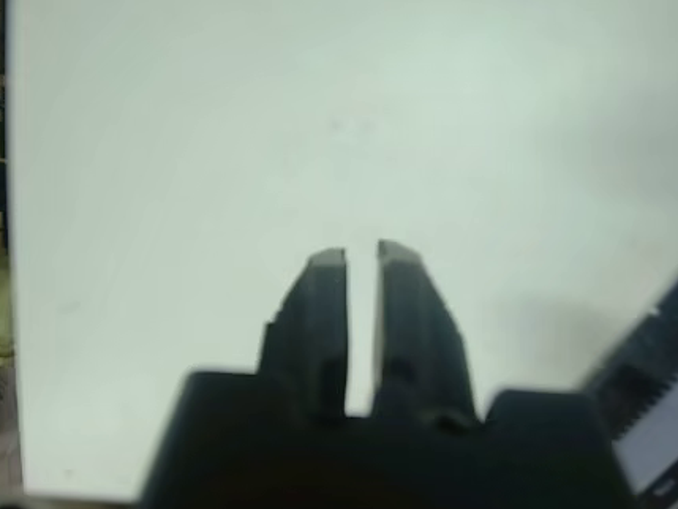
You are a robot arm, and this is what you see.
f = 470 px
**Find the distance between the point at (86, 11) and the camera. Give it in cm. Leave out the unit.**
33.1

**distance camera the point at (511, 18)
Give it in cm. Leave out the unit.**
15.9

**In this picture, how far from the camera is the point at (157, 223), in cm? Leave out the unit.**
29.7

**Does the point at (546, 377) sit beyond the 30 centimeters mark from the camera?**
No.

